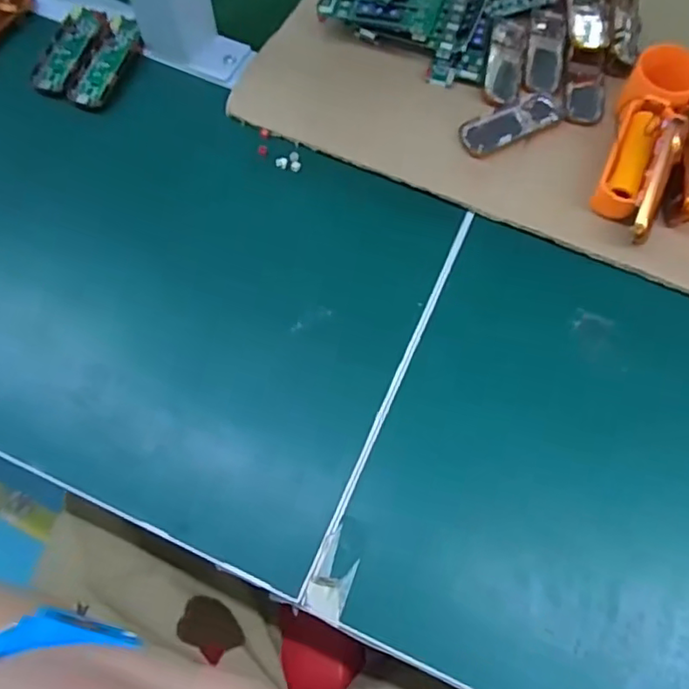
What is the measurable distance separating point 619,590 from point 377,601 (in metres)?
0.134

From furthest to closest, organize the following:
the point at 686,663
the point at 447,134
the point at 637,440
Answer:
the point at 447,134 > the point at 637,440 > the point at 686,663

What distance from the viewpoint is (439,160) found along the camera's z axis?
0.408 meters

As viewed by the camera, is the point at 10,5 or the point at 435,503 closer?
the point at 435,503

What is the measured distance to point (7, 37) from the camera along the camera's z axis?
0.438 m

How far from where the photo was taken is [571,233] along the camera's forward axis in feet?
1.284

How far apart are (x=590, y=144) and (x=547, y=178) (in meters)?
0.044

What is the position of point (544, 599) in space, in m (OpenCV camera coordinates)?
(0.109, 0.139, 0.315)

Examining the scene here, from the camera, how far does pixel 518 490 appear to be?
0.340 meters

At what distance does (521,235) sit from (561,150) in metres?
0.075

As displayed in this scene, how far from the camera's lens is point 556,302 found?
14.98 inches

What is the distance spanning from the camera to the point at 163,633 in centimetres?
41.3

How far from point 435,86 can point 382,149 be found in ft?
0.227

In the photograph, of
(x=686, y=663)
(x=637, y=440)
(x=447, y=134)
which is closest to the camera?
(x=686, y=663)

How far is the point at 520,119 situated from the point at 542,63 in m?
0.058

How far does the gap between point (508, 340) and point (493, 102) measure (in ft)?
0.592

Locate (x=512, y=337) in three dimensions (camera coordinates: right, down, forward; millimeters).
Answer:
(109, -5, 373)

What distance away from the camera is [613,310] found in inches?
14.83

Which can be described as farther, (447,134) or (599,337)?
(447,134)

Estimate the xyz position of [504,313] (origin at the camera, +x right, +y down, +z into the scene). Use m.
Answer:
(0.105, -0.020, 0.378)

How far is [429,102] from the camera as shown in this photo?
42.2 cm

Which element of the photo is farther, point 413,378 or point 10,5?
point 10,5

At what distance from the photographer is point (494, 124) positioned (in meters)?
0.416
